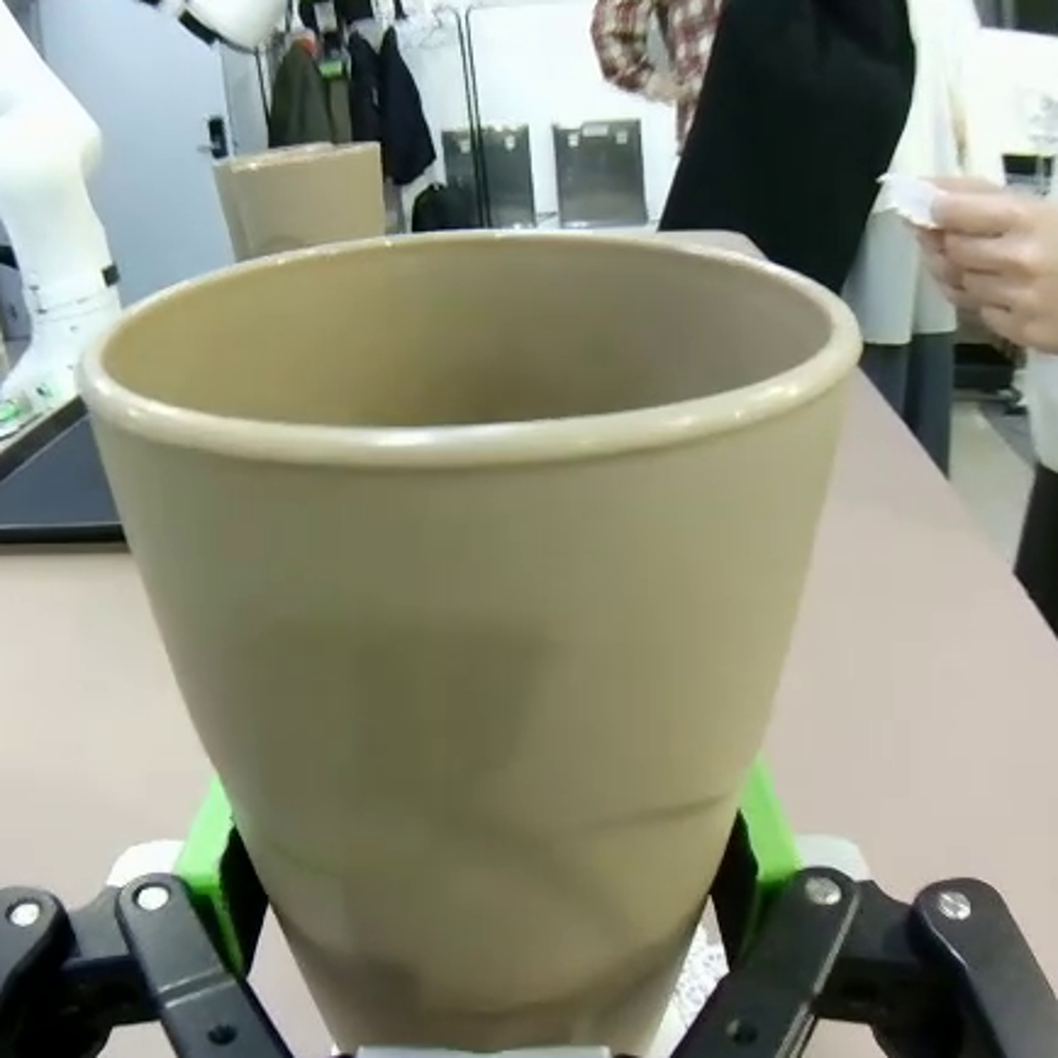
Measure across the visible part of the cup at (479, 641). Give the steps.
True size ~ 6.2 cm
Edges: (165, 636), (786, 646)
Size in pixels = sqrt((786 - 165)**2 + (646 - 636)**2) = 621 px
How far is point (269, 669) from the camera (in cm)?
7.5
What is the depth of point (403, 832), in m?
0.083
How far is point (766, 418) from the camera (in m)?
0.065
